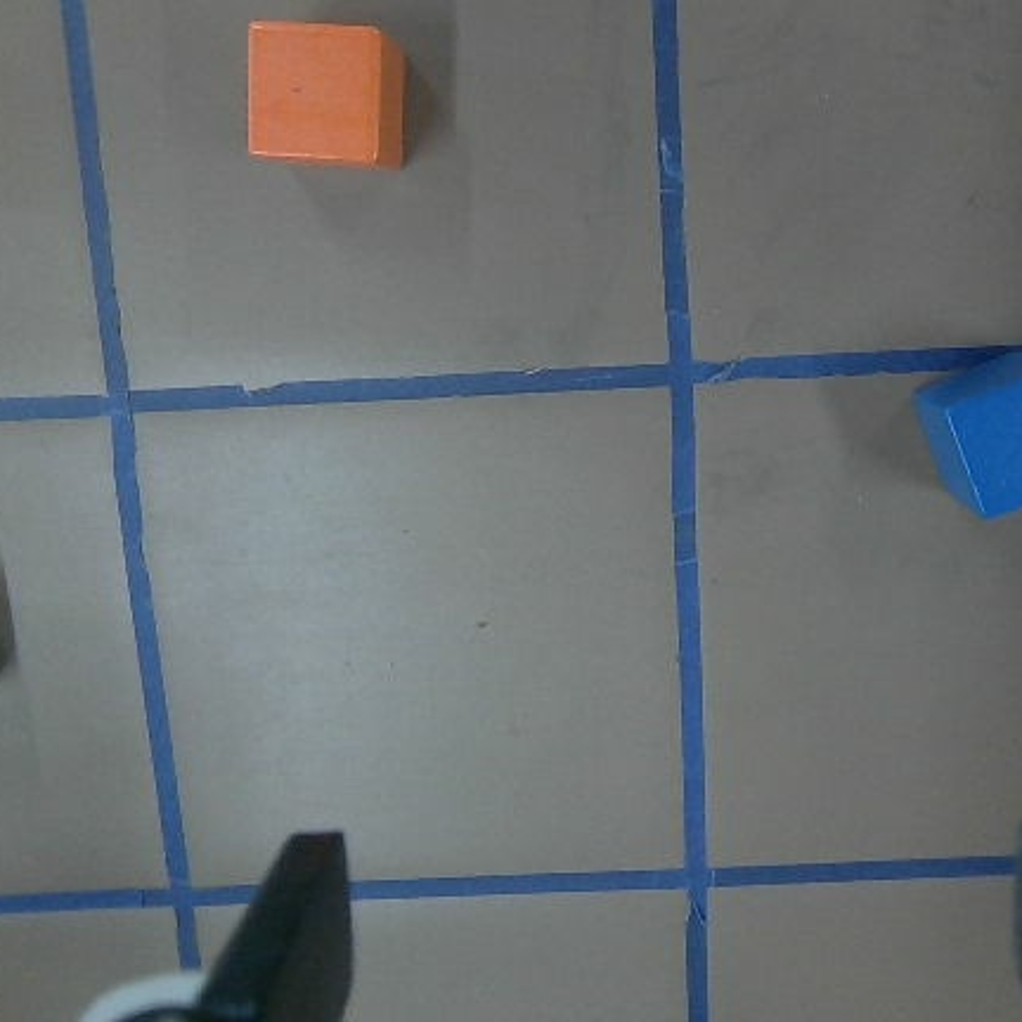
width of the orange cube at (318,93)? 0.06 m
